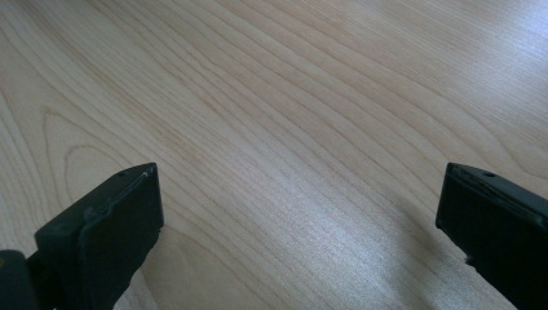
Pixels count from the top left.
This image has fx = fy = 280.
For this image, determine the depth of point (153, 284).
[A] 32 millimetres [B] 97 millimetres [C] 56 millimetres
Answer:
[B]
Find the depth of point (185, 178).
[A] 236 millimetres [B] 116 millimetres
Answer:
[B]
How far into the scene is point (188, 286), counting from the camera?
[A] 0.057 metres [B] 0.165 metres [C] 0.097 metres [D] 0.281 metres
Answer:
[C]
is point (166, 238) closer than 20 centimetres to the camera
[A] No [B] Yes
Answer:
[B]
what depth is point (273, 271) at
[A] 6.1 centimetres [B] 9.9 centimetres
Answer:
[B]
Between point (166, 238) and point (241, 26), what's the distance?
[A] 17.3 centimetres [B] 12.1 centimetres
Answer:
[B]
